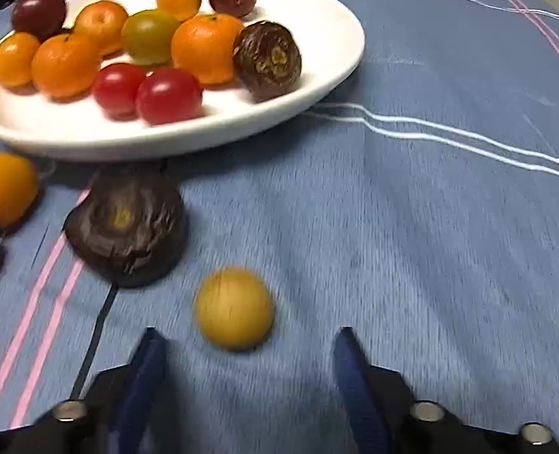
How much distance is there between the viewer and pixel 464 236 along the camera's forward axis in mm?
154

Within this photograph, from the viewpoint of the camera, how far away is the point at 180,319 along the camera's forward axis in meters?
0.130

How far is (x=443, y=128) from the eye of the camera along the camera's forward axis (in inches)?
7.90

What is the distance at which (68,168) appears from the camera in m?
0.176

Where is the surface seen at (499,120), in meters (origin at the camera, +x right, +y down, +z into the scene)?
(0.139, -0.067, 0.211)

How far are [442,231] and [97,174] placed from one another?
16.0cm

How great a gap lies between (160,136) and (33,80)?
0.127m

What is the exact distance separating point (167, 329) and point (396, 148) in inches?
5.39

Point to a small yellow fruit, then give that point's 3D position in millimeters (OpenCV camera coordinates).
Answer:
(234, 308), at (-13, 24, 113)

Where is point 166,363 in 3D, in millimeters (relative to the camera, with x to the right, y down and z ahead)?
(-37, 45, 119)

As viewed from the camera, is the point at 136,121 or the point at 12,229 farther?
the point at 136,121

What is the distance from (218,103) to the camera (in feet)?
0.662

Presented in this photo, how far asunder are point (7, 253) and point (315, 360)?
0.139 meters

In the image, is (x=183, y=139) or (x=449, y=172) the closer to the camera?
(x=183, y=139)

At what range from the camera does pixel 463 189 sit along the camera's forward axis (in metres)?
0.171

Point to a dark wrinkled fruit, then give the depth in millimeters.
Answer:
(126, 225), 130 millimeters

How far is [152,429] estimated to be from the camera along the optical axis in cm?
10.5

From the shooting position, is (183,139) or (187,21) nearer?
(183,139)

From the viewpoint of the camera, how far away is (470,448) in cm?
6.3
